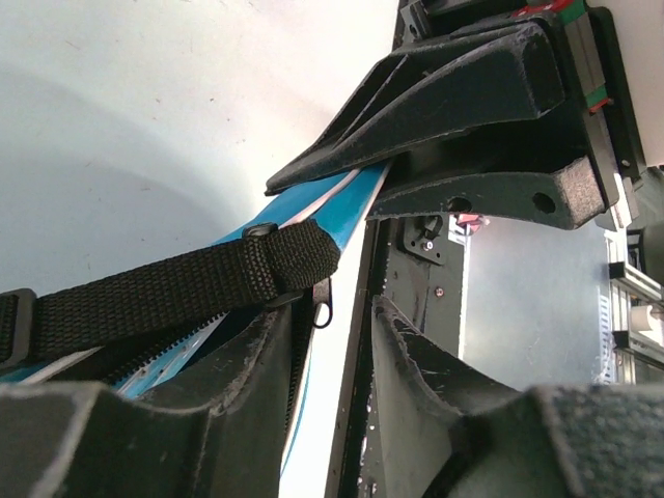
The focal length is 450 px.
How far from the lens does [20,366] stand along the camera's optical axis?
4.36 inches

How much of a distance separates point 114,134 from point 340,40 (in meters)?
0.275

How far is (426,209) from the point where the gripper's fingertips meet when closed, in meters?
0.053

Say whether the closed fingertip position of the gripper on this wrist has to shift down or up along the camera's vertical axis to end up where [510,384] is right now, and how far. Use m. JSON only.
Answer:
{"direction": "down", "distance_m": 0.150}

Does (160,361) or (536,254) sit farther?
(536,254)

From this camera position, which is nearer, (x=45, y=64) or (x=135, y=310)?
(x=135, y=310)

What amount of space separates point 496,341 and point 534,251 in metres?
0.171

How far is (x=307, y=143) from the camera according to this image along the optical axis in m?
0.439

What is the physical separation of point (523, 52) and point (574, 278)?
26.88 inches

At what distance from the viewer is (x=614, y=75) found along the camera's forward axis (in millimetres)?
115

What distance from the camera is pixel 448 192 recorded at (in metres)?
0.158

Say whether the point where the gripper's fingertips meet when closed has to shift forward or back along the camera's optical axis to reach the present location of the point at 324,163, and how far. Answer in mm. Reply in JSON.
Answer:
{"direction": "forward", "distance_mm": 23}

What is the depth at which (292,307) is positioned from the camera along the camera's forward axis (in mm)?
133

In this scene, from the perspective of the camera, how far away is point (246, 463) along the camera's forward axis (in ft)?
0.229

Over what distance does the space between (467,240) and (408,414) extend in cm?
50.9

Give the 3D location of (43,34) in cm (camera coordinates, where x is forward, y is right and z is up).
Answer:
(31.7, -20.6, 15.3)

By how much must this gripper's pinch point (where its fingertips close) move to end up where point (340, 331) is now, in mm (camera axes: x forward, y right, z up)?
(271, 9, -59)

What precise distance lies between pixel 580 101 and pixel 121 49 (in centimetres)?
34.8

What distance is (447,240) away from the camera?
52.6 cm

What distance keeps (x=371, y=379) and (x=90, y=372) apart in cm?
34.7

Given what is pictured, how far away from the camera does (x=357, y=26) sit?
1.685 feet

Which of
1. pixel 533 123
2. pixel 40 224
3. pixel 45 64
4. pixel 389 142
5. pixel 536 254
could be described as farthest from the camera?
pixel 536 254

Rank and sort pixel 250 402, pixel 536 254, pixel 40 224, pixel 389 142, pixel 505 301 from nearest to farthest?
pixel 250 402
pixel 389 142
pixel 40 224
pixel 505 301
pixel 536 254

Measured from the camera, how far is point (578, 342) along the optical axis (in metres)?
0.665

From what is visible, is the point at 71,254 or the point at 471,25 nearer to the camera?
the point at 471,25

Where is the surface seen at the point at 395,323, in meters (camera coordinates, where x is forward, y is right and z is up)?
(0.114, 0.016, -0.019)

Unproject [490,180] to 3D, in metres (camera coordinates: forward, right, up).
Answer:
(0.143, 0.051, 0.022)
